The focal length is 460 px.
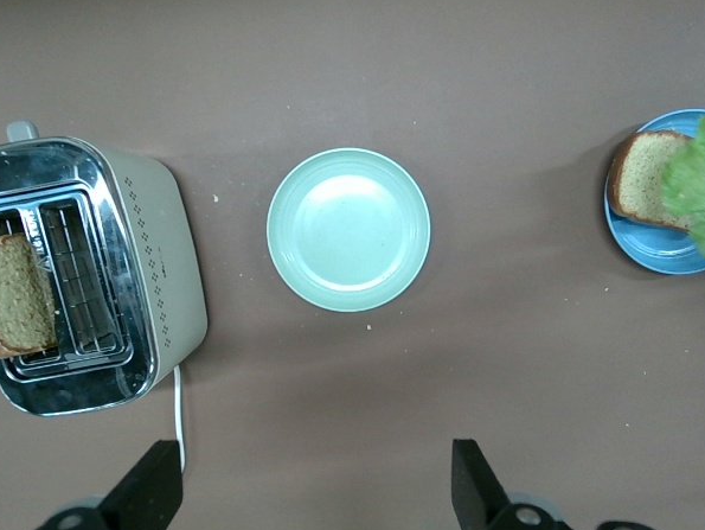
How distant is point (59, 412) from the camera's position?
0.42 meters

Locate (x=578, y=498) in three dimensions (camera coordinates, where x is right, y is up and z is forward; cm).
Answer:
(31.6, -32.7, 63.3)

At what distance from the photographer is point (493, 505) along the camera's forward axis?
4.43 inches

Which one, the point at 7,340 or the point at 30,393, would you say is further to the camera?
the point at 30,393

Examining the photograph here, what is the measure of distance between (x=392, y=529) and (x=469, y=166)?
50.7cm

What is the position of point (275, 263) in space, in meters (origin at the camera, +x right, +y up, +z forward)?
(-0.095, 0.001, 0.565)

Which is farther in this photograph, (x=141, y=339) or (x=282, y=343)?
(x=282, y=343)

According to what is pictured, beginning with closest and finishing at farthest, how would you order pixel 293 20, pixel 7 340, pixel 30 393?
pixel 7 340, pixel 30 393, pixel 293 20

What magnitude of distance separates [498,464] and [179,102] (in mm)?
632

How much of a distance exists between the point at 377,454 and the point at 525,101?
1.630 feet

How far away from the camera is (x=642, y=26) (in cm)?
56.0

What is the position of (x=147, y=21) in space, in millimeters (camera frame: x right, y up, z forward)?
(-247, 293, 552)

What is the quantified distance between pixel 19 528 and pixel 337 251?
0.59 metres

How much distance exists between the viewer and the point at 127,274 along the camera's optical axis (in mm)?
407

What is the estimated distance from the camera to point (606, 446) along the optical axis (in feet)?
2.05

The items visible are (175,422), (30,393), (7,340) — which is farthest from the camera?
(175,422)

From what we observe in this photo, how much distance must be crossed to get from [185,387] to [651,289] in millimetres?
628

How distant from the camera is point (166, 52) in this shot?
21.91 inches

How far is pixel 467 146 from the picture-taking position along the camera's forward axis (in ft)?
1.89

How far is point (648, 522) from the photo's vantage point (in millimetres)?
638

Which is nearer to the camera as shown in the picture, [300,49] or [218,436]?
[300,49]

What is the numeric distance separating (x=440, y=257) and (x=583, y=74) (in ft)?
0.93

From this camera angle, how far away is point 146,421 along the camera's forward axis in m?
0.61
